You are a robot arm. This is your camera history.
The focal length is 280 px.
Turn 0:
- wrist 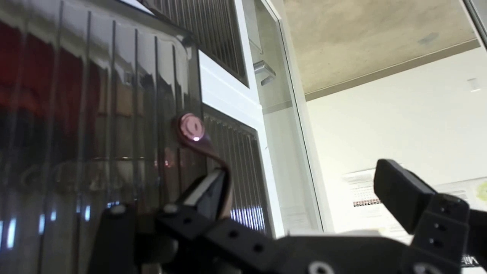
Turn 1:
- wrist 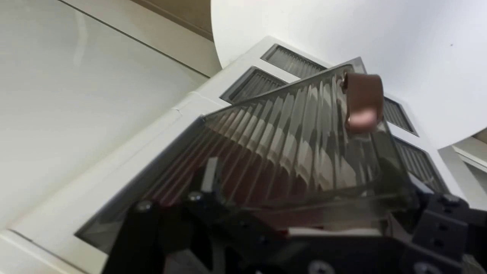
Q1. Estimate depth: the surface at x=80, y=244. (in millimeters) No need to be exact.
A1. 174

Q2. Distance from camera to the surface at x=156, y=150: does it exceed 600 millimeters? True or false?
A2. false

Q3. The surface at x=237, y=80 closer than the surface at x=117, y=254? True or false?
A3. false

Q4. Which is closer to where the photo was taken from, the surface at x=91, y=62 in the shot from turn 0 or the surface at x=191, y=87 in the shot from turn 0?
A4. surface at x=91, y=62 in the shot from turn 0

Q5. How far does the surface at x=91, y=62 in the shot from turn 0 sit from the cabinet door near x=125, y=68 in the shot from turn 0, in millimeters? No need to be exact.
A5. 25

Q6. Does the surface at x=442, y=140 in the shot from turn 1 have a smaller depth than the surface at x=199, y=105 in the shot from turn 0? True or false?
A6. false

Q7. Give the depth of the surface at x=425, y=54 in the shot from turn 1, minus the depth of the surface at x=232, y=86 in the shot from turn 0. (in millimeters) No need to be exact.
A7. 404

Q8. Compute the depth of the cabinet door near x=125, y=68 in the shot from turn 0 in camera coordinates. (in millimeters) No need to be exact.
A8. 193

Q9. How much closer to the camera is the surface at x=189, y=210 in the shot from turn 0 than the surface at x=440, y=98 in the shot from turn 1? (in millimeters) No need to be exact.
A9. 679

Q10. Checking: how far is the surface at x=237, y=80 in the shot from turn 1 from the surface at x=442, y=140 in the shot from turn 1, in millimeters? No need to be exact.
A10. 708

